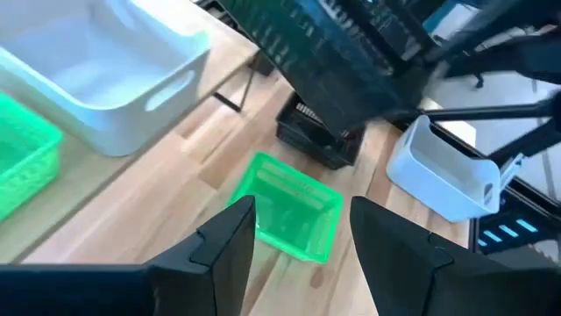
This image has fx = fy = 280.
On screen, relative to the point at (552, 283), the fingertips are higher.
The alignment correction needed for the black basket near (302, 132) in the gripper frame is 2.4 cm right and 7.0 cm down.
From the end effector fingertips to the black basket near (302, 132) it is 40.4 cm.
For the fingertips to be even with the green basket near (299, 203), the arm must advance 32.4 cm.
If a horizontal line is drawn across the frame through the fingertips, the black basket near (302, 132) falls above it.
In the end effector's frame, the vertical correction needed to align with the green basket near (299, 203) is 17.2 cm down.
